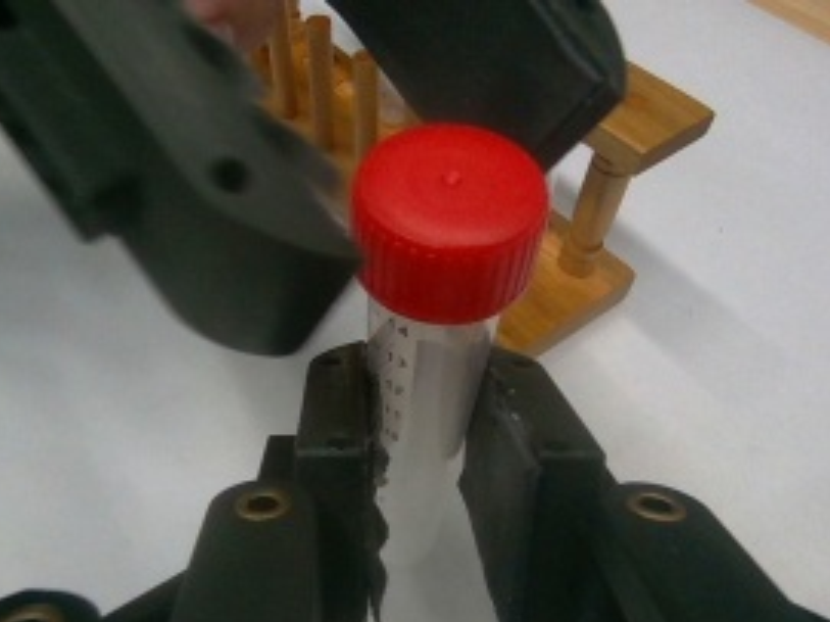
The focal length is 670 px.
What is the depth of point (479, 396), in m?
0.087
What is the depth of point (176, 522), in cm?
21.3
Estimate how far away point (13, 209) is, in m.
0.299
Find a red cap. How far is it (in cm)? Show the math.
Location: (448, 191)
Endpoints: (450, 127), (450, 323)
Apparent size = 323 - 127 = 196 px
True size ≈ 1.8 cm
Depth = focal length · true size / apparent size = 670 · 1.8 / 196 = 6.2 cm
